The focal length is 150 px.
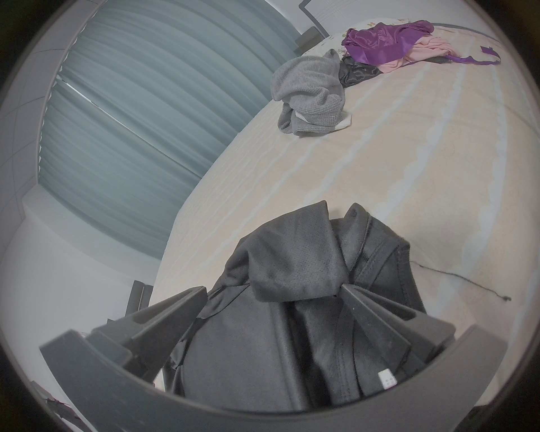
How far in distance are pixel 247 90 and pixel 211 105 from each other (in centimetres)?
33.4

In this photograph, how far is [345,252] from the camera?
0.316 ft

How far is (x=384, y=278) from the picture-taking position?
3.04 inches

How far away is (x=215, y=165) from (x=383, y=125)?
917mm

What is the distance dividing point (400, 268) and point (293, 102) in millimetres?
280

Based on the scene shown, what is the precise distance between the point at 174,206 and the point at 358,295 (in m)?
1.852

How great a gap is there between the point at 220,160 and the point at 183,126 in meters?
0.688

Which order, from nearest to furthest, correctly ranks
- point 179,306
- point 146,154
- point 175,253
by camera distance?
1. point 179,306
2. point 175,253
3. point 146,154

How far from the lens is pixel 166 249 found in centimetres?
81.4

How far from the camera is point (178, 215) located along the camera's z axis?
115.4cm

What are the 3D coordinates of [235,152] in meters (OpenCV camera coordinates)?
(-0.157, -0.289, 0.624)

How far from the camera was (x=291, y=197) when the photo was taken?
195mm

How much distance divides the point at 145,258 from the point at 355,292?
2692 millimetres

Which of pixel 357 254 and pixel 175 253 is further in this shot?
pixel 175 253

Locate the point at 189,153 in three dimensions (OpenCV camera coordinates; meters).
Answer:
(-0.762, -0.602, 1.218)

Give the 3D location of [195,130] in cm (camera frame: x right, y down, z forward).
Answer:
(-67.0, -77.5, 111.1)

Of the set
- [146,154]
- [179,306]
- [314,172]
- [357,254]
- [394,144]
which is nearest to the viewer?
[179,306]

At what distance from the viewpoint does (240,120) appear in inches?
45.69

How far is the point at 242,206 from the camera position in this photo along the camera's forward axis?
286 mm

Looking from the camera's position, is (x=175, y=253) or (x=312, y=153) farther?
(x=175, y=253)

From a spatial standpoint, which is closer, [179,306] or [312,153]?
[179,306]

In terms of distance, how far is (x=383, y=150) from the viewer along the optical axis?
0.125 meters

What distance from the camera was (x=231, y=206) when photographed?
330 millimetres
